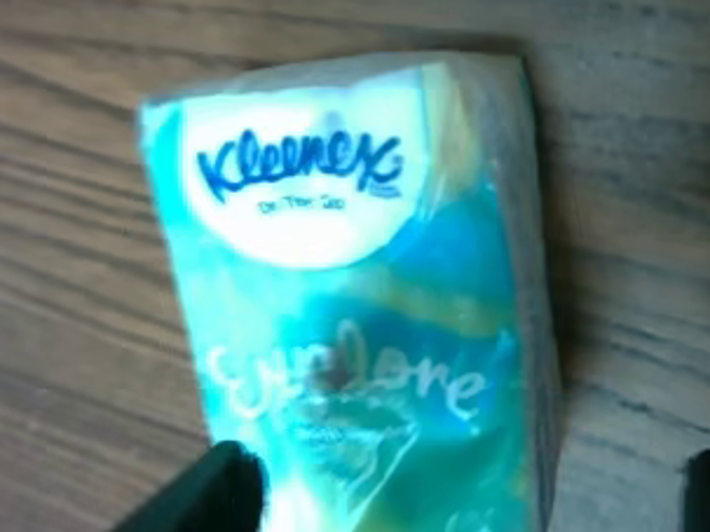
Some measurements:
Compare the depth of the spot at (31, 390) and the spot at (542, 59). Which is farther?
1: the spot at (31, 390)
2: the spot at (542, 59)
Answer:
1
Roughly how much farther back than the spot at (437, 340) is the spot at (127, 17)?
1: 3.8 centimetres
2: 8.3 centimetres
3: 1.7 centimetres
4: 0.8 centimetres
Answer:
1
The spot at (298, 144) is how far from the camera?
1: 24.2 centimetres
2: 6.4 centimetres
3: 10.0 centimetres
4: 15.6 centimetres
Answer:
3
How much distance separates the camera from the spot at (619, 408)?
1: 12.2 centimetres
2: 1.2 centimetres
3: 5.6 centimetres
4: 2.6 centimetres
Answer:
1
